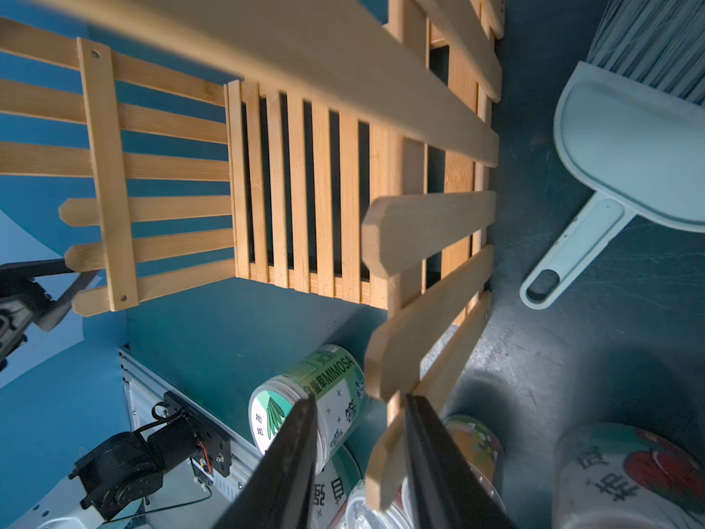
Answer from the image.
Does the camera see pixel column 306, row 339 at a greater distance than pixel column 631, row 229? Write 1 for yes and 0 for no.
1
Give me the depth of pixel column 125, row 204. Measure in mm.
256 millimetres
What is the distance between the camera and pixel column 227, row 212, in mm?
333 millimetres
